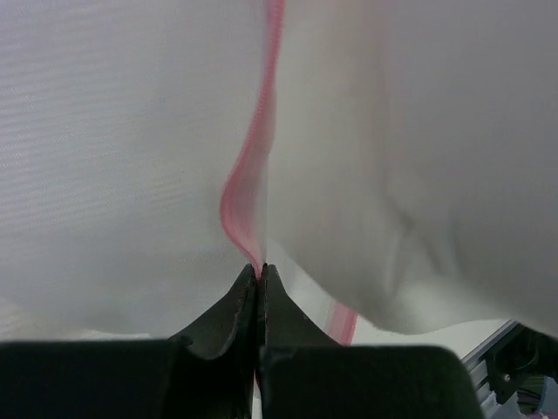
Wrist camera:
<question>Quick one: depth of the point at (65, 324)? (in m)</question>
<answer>0.186</answer>
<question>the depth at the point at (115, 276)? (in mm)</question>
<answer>200</answer>
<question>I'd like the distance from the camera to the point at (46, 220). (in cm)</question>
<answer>18.1</answer>
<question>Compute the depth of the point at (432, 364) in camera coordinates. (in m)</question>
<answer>0.033</answer>
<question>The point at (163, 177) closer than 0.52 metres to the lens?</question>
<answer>yes</answer>
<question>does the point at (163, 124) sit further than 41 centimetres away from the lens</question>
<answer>no</answer>
